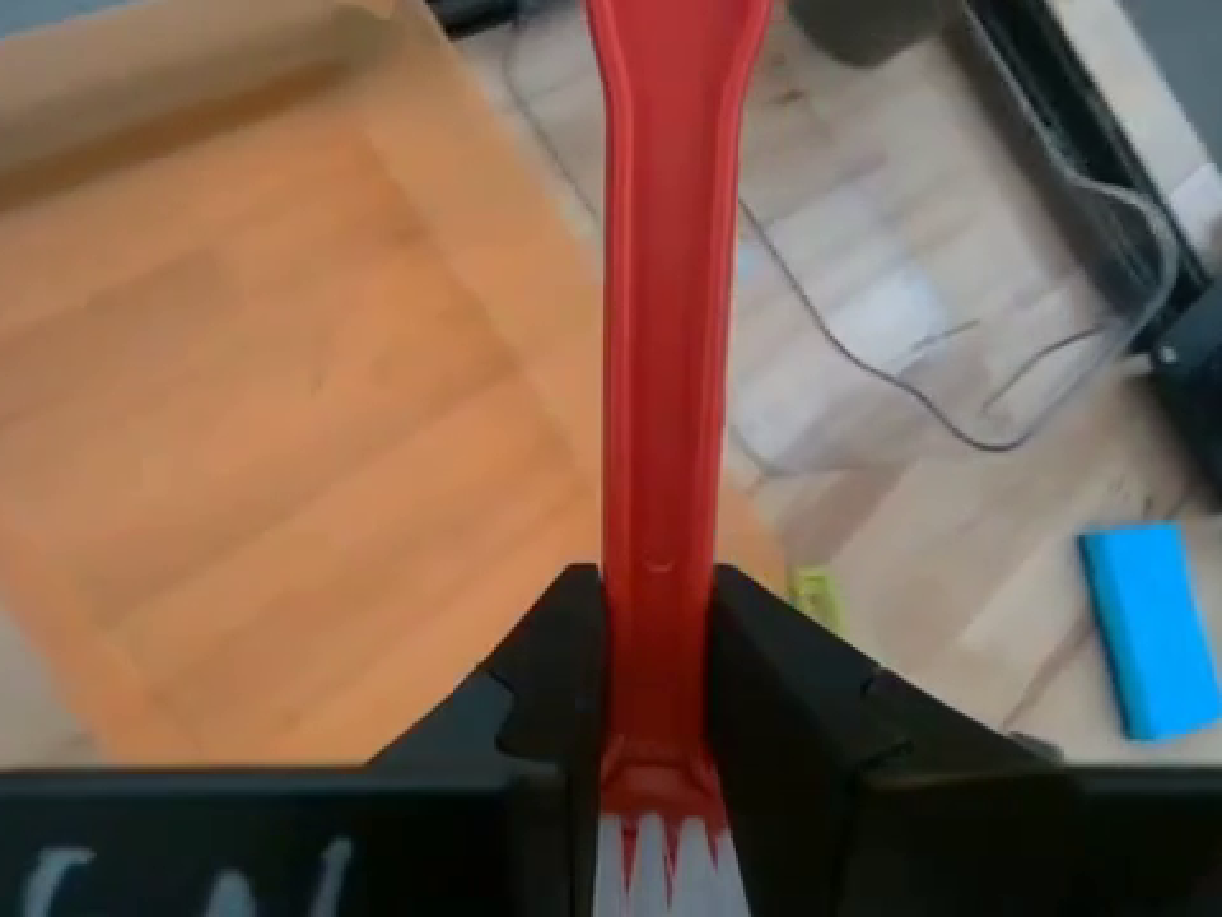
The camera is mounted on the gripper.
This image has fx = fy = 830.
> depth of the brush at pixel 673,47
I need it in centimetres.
Roughly 8.5 centimetres.
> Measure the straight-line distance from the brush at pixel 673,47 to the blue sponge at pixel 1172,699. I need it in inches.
Looks like 18.2 inches.
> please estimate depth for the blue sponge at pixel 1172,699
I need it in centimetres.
It's about 41.0 centimetres away.
